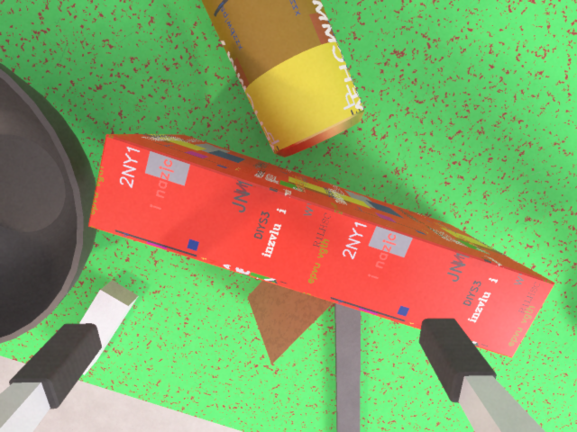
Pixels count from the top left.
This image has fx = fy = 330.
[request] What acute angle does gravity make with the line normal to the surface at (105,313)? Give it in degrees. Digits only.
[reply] 0
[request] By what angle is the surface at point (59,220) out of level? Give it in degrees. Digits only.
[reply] 13
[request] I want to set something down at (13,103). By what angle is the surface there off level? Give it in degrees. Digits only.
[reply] 43
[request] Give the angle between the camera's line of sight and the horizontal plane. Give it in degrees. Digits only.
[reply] 76
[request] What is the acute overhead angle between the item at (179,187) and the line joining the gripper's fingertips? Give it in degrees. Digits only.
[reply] 19
